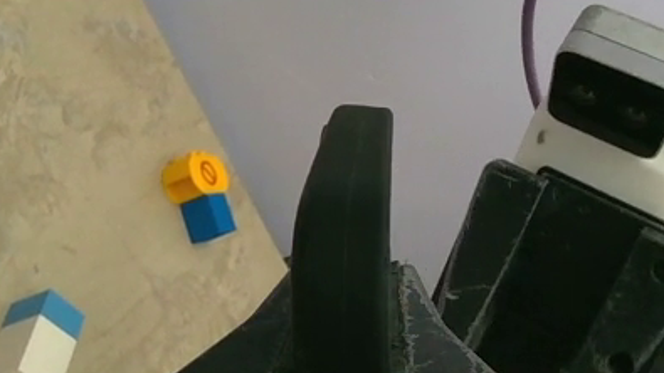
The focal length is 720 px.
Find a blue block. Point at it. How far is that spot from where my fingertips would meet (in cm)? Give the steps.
Where the fingertips would meet: pixel (357, 274), depth ≈ 14.8 cm
Blue block: pixel (46, 304), depth ≈ 43.5 cm
Ahead = object depth - fingertip depth = 43.5 - 14.8 = 28.7 cm
Right of the fingertips ≈ -20.4 cm
Down from the fingertips ≈ 6.6 cm
Total distance = √(ahead² + right² + down²) = √(28.7² + (-20.4)² + 6.6²) = 35.8 cm
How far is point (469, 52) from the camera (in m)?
0.744
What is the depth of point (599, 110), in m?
0.241
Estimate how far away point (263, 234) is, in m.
0.798
